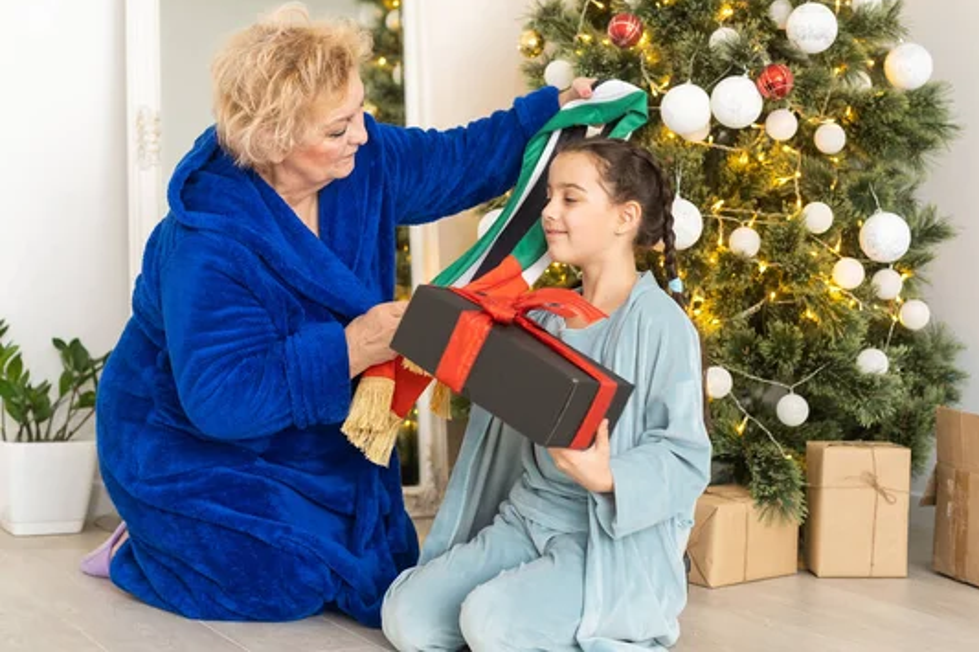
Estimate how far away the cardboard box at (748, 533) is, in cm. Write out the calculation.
Edges: (689, 537), (798, 536)
Real size ≈ 22.2 cm
Size in pixels = √((798 − 689)² + (537 − 536)²) = 109 px
Focal length ≈ 1400 px
Depth = focal length × real size / size in pixels = 1400 × 22.2 / 109 = 285.1 cm
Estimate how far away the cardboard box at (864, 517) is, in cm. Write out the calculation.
Edges: (857, 442), (857, 577)
Real size ≈ 27.9 cm
Size in pixels = 577 − 442 = 135 px
Depth = focal length × real size / size in pixels = 1400 × 27.9 / 135 = 289.3 cm
